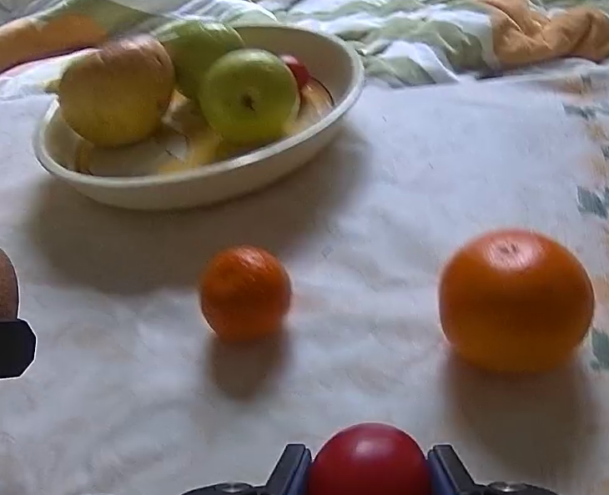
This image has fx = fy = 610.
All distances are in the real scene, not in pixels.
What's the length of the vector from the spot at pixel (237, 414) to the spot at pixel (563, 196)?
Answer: 193 millimeters
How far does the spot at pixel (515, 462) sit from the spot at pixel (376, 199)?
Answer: 154 millimeters
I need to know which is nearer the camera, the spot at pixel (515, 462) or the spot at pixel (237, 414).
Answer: the spot at pixel (515, 462)
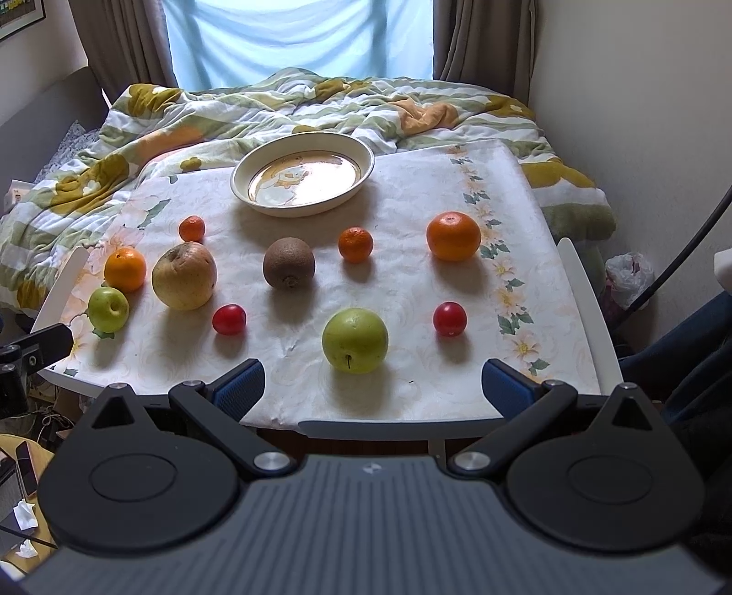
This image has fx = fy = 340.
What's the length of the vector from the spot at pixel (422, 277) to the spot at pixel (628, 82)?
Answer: 855 millimeters
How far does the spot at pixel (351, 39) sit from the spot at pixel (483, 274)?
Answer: 1486 millimeters
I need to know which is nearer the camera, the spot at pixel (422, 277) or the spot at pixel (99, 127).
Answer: the spot at pixel (422, 277)
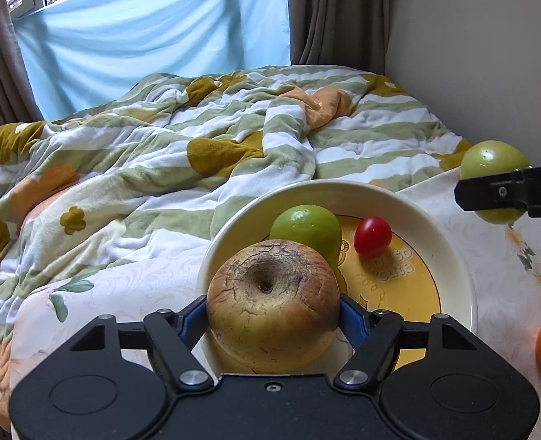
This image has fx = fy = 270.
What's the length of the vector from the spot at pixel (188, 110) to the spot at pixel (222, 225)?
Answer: 555 millimeters
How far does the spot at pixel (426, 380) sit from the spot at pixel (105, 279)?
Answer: 258 millimeters
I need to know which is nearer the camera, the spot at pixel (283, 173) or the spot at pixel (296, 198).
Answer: the spot at pixel (296, 198)
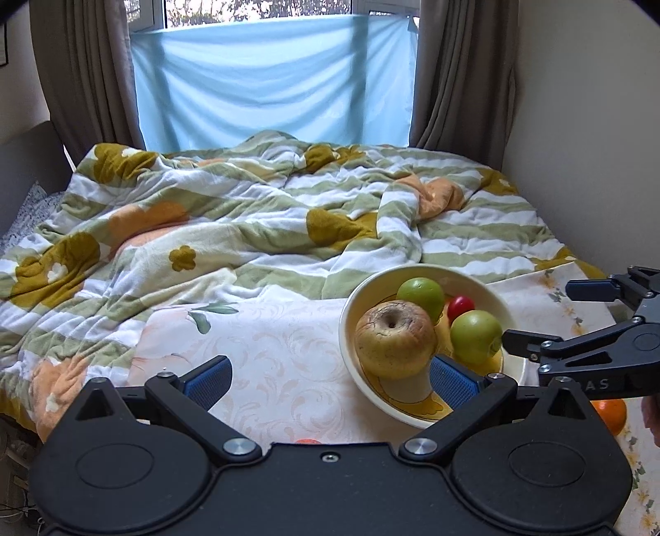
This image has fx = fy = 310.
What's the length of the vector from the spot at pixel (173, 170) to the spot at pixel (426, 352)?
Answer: 818 millimeters
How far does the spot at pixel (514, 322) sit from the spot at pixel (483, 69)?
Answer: 1269 millimeters
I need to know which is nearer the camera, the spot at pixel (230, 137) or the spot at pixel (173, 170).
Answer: the spot at pixel (173, 170)
